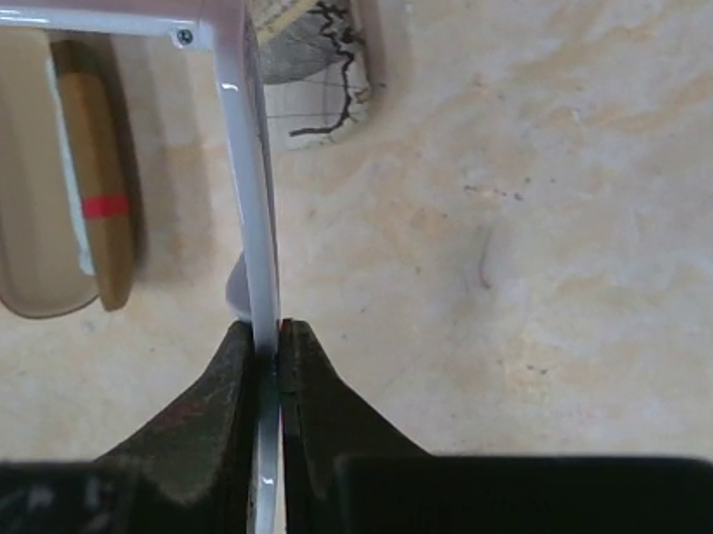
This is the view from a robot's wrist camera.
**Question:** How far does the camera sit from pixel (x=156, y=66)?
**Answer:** I'd say 13.5 inches.

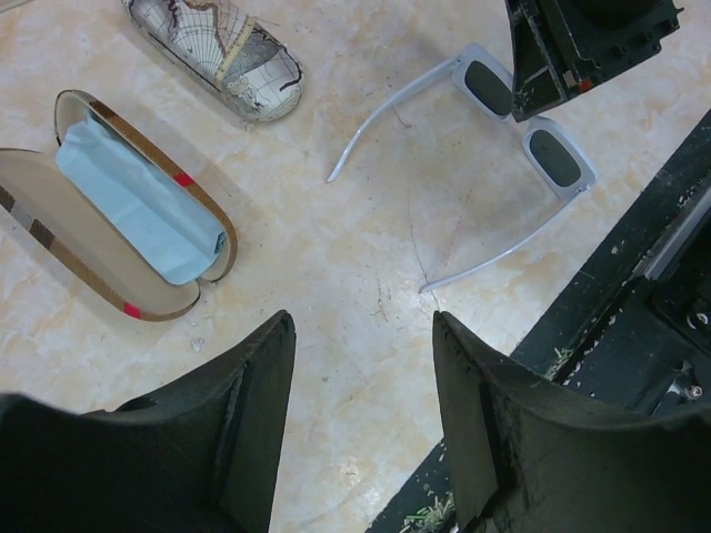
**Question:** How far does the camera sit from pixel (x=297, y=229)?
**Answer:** I'd say 12.7 inches.

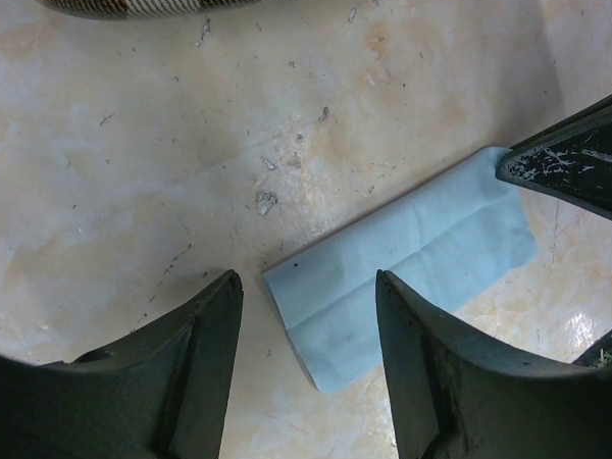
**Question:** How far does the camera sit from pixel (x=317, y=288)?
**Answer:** I'd say 6.6 inches.

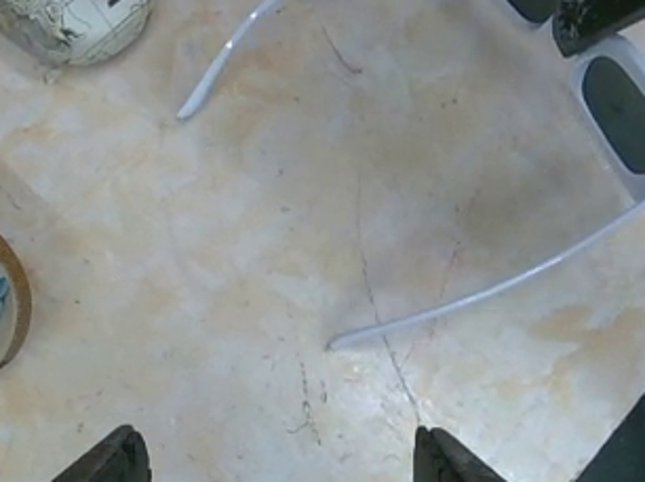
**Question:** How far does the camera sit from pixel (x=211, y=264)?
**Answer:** I'd say 12.7 inches.

